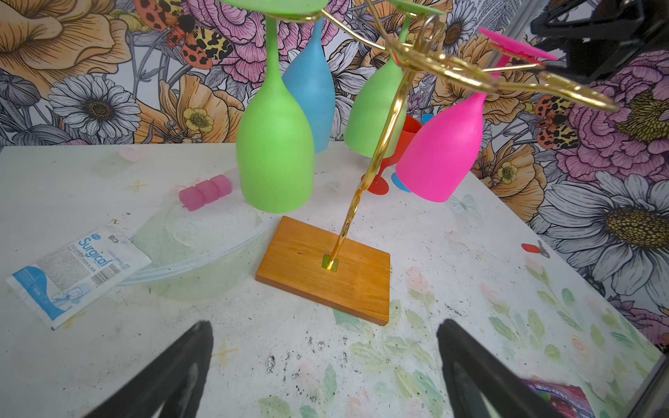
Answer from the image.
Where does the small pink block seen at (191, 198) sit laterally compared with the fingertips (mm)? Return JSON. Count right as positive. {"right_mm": -245}
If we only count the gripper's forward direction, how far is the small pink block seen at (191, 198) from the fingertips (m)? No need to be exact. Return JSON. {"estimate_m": 0.32}
